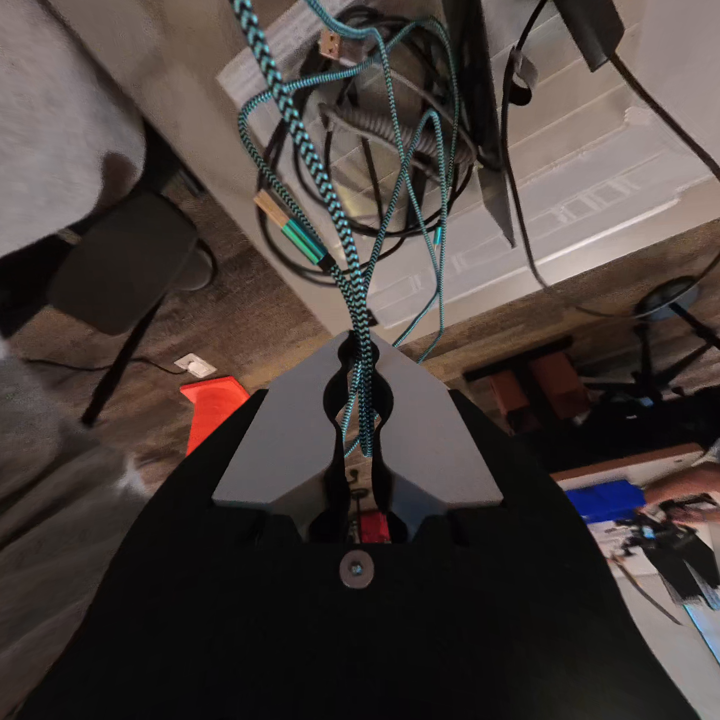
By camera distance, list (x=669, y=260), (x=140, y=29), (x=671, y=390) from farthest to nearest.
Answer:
1. (x=671, y=390)
2. (x=669, y=260)
3. (x=140, y=29)

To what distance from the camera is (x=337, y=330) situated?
1.437ft

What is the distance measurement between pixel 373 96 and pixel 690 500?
213.3 cm

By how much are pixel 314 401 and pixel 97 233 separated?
38.7 centimetres

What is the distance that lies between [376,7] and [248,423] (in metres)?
0.294

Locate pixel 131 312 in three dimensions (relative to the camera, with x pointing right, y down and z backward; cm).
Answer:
(-30.6, -6.3, -40.5)

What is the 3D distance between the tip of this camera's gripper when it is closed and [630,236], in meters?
0.406

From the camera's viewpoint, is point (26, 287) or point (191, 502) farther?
point (26, 287)

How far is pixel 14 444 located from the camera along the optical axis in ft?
0.671

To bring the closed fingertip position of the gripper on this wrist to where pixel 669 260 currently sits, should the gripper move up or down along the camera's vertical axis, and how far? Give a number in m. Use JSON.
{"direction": "up", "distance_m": 0.394}

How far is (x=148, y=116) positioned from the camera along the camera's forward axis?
24.5 cm

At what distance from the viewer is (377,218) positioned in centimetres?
31.9

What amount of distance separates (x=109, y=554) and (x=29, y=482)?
0.073 metres

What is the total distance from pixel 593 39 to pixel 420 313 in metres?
0.211

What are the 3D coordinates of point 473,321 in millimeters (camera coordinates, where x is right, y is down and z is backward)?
(538, -180, -1428)

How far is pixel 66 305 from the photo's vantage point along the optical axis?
1.299ft

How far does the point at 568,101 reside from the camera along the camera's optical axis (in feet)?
0.846

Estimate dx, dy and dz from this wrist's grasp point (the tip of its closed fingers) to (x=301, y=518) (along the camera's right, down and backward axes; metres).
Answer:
(-0.013, 0.050, 0.083)

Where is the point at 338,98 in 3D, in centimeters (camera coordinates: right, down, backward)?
(-1.6, -19.8, -22.8)

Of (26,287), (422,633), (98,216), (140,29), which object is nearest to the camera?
(422,633)

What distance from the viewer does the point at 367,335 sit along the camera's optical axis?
11.2 cm

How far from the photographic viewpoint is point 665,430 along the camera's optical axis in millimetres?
1329

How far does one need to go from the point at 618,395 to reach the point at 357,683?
7.231ft

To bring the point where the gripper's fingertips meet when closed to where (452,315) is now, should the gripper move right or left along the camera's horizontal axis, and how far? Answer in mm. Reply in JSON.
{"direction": "right", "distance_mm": 133}

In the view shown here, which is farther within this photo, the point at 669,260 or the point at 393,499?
the point at 669,260

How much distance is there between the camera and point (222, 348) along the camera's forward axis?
1.421 meters

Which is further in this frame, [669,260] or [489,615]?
[669,260]
